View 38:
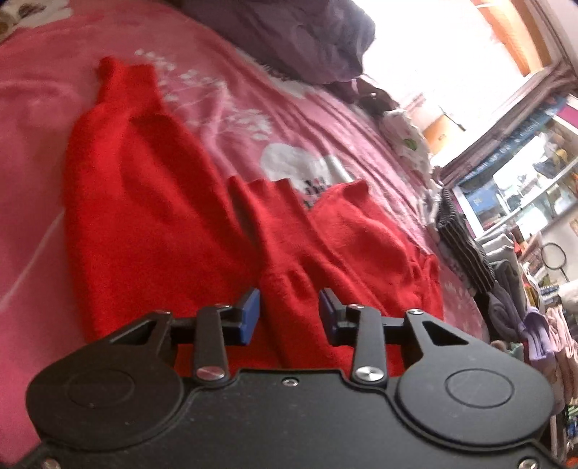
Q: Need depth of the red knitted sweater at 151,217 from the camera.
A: about 14.9cm
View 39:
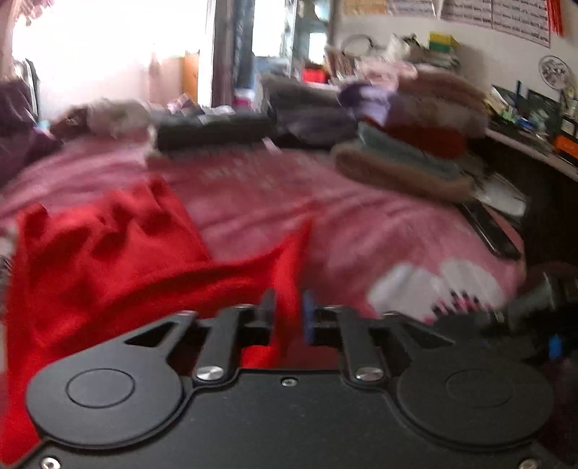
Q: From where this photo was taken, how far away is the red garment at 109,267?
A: about 18.1cm
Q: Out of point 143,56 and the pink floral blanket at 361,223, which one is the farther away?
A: point 143,56
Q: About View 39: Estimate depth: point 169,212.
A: about 25.0cm
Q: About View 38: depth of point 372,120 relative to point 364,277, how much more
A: about 55.0cm
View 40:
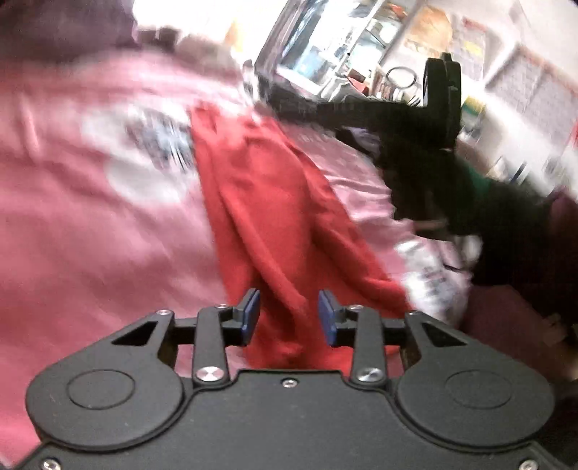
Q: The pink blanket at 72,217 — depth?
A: about 14.5cm
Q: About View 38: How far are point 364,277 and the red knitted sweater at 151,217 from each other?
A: about 19.7cm
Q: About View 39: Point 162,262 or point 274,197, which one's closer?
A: point 162,262
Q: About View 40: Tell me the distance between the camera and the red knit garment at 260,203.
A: about 23.8cm
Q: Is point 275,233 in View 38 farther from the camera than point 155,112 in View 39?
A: no
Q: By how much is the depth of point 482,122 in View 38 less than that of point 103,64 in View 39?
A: 34.6cm
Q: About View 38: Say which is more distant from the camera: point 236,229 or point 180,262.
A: point 236,229
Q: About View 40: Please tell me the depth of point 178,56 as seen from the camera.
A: about 64.9cm
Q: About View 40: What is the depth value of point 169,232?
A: about 19.2cm
